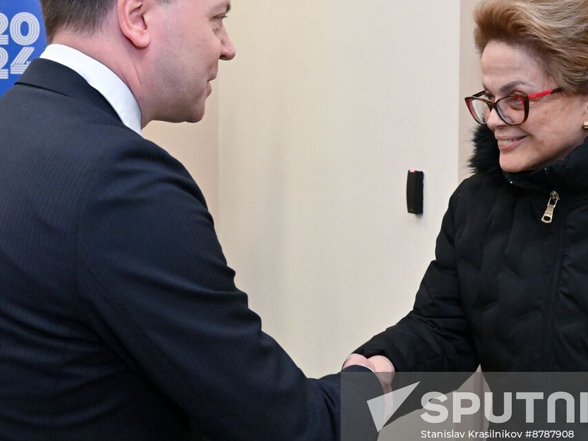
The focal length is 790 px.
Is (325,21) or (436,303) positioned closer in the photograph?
(436,303)

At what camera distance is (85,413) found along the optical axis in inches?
39.9

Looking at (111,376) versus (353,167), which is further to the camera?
(353,167)

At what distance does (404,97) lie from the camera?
82.6 inches

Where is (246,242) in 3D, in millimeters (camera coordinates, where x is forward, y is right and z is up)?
(3851, -231, -109)

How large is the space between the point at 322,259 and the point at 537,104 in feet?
4.95

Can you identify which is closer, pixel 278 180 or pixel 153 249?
pixel 153 249

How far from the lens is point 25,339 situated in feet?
3.24

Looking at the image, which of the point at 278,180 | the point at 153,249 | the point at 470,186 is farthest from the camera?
the point at 278,180

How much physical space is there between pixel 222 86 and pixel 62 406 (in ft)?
11.3

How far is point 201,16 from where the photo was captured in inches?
46.2

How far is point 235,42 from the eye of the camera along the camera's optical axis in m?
4.01

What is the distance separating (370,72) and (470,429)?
1.03 m

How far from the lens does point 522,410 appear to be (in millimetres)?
1397

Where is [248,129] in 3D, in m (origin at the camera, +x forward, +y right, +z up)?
(3.72, -0.21, 0.43)

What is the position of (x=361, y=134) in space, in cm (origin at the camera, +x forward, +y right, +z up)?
(237, 20, 26)

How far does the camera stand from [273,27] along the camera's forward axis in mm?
3245

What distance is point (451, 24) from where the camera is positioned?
185cm

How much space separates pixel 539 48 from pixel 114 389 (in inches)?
33.9

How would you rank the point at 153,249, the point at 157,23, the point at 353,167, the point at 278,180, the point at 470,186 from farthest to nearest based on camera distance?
the point at 278,180 → the point at 353,167 → the point at 470,186 → the point at 157,23 → the point at 153,249

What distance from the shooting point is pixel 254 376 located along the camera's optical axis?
1.03 metres

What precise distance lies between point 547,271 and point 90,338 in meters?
0.75

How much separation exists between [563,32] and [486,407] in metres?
0.75
